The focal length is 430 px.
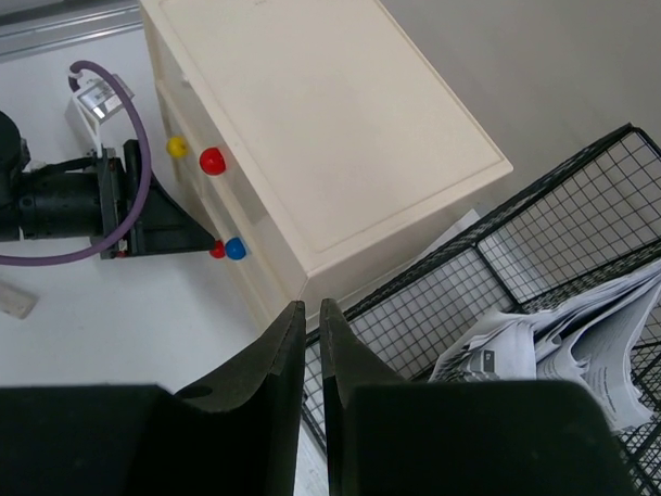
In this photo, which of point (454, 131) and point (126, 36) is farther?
point (126, 36)

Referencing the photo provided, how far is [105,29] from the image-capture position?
57.4cm

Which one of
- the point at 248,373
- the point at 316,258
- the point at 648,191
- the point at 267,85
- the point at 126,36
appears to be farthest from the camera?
the point at 126,36

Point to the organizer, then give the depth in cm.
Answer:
(435, 305), 50.7 cm

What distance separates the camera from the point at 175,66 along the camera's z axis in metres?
0.283

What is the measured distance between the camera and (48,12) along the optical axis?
597mm

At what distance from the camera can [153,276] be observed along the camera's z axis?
17.84 inches

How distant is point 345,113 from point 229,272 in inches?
9.75

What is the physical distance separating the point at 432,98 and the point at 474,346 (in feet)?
0.575

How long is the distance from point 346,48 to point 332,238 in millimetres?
151

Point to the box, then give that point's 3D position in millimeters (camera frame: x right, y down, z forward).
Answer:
(327, 131), at (-2, -74, 274)

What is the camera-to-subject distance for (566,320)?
9.88 inches

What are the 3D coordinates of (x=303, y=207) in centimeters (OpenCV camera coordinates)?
(-1.6, -2.3, 24.9)

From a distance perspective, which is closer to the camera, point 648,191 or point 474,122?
point 474,122

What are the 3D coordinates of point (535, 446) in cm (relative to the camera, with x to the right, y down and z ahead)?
(1.5, 1.4, 3.1)

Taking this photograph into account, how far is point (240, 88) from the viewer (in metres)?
0.274

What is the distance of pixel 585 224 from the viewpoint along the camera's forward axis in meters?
0.447

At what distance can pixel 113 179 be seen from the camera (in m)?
0.356

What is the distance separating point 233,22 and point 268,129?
0.304 feet
